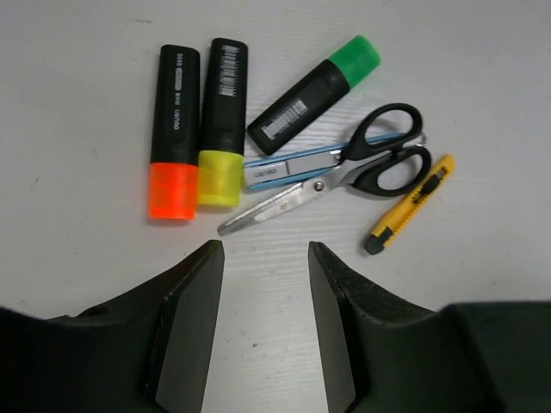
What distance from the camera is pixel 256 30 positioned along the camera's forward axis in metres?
0.225

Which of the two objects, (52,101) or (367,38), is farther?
(367,38)

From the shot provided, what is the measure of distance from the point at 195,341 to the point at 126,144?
0.476 feet

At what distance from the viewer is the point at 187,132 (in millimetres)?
198

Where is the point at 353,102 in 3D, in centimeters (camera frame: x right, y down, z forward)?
(5.4, -7.8, 24.1)

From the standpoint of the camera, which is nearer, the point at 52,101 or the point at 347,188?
the point at 52,101

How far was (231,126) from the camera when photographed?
0.667 feet

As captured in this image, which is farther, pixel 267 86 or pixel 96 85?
pixel 267 86

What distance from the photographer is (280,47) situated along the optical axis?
9.00 inches

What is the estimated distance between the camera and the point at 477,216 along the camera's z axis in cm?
26.5

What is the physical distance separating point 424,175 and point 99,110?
0.721 ft

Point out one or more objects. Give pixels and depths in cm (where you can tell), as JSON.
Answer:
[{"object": "clear-blue pen", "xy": [284, 166]}, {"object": "yellow highlighter", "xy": [222, 125], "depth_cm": 20.2}, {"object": "green highlighter", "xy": [314, 95], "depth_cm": 21.8}, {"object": "orange highlighter", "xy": [175, 134], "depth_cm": 19.5}, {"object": "yellow-black cutter", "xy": [410, 204], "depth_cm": 24.4}]

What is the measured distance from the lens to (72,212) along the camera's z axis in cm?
19.4

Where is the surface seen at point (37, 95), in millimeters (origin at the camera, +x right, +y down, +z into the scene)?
(-138, -67, 191)

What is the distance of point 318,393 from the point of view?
0.227 m

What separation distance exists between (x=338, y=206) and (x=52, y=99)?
0.617 ft

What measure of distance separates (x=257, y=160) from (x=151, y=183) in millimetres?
65

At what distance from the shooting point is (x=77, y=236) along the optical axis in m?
0.194
